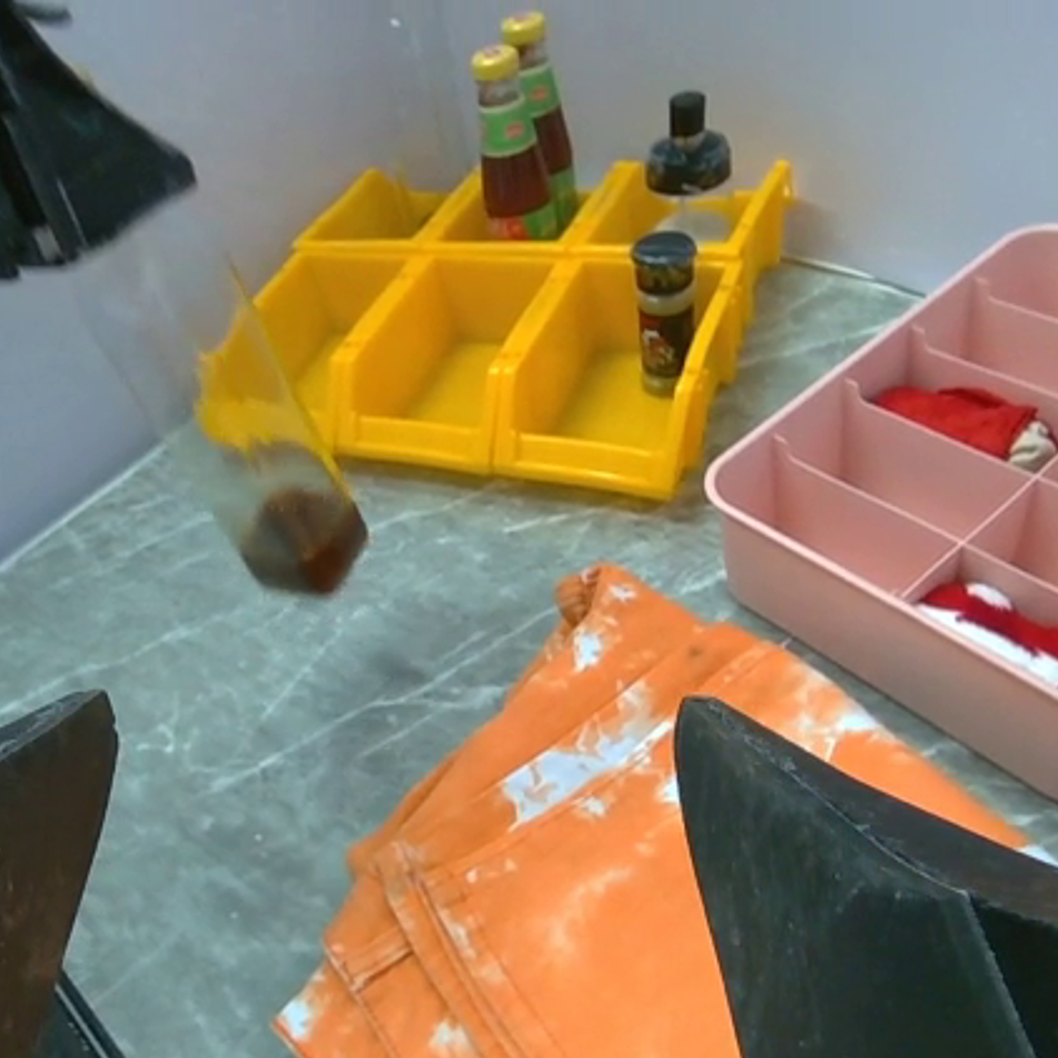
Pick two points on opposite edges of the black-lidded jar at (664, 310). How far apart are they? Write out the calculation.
Actual size ≈ 11.0 cm
Edges: (664, 231), (664, 394)
Size in the image = 394 - 231 = 163 px
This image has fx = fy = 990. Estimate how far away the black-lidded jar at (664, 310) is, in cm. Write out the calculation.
Distance from the camera = focal length · actual size / size in the image = 990 · 11.0 / 163 = 66.8 cm
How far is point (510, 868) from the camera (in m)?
0.450
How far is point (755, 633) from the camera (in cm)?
54.4
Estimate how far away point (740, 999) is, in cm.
11.7
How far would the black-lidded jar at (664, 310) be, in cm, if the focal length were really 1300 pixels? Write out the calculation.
Distance from the camera = focal length · actual size / size in the image = 1300 · 11.0 / 163 = 87.7 cm
